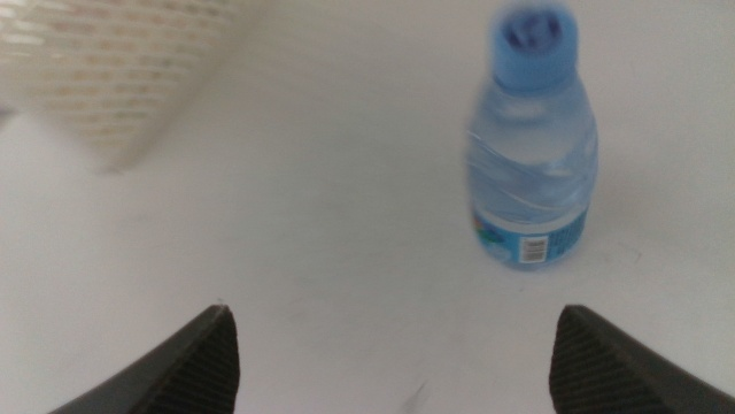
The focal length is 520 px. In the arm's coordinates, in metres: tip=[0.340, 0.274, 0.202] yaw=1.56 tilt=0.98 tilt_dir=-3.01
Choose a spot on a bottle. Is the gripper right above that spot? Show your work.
Bottle: pixel (532, 150)
Going straight down, the gripper lands: below the picture
Error right in the picture: about 0.052 m
Error up in the picture: about 0.107 m
Picture right, in the arm's axes = (cos(yaw), sin(yaw)) = (cos(1.56), sin(1.56)) = (0.011, 1.000)
Picture up, in the arm's axes = (-sin(yaw), cos(yaw)) = (-1.000, 0.011)
Move = error right * picture right + error up * picture up = 0.052 * (0.011, 1.000) + 0.107 * (-1.000, 0.011) = (-0.106, 0.053) m
Goal = tip + move = (0.340, 0.274) + (-0.106, 0.053) = (0.234, 0.327) m
Length of the move = sqrt((-0.106)^2 + 0.053^2) = 0.119 m
Lined up (within 0.02 m)? 0.119 >= 0.02, so no
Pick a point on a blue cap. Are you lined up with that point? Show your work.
Blue cap: pixel (534, 29)
Going straight down, the gripper lands: below the picture
Error right in the picture: about 0.053 m
Error up in the picture: about 0.121 m
Picture right, in the arm's axes = (cos(yaw), sin(yaw)) = (cos(1.56), sin(1.56)) = (0.011, 1.000)
Picture up, in the arm's axes = (-sin(yaw), cos(yaw)) = (-1.000, 0.011)
Move = error right * picture right + error up * picture up = 0.053 * (0.011, 1.000) + 0.121 * (-1.000, 0.011) = (-0.120, 0.054) m
Goal = tip + move = (0.340, 0.274) + (-0.120, 0.054) = (0.220, 0.328) m
Length of the move = sqrt((-0.120)^2 + 0.054^2) = 0.132 m
Lined up (within 0.02 m)? 0.132 >= 0.02, so no
